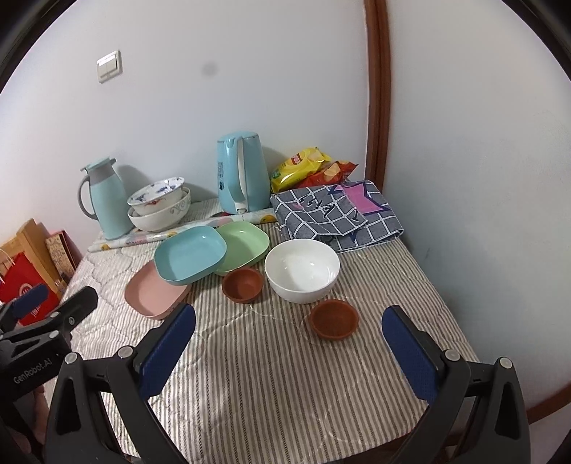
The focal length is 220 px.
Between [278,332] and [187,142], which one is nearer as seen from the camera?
[278,332]

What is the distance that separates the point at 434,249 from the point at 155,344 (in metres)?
0.618

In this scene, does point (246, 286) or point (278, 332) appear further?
point (246, 286)

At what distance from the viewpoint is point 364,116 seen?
63.2 cm

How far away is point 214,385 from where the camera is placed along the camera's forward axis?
0.826 ft

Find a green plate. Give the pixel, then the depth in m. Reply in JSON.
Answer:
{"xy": [246, 244], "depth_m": 0.497}

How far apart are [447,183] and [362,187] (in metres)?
0.220

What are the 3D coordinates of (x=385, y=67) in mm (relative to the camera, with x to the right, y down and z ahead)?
(294, -498, 486)

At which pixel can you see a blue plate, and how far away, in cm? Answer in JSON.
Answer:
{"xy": [190, 258], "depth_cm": 41.7}

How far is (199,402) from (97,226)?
2.577ft

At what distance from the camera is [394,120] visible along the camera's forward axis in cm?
56.2

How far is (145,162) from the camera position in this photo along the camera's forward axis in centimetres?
58.7

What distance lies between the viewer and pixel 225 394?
0.241m

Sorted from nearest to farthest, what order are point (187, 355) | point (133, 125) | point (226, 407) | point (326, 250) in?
1. point (226, 407)
2. point (187, 355)
3. point (326, 250)
4. point (133, 125)

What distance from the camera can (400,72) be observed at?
1.479 feet

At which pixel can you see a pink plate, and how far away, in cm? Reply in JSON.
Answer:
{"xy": [153, 295], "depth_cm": 38.1}

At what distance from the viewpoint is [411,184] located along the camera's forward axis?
22.10 inches

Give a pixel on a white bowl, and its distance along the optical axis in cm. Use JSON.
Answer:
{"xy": [302, 269], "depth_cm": 39.9}

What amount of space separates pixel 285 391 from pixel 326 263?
0.223 m

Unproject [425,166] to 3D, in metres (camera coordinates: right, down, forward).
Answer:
(0.361, -0.174, 0.482)

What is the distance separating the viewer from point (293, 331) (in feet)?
1.058
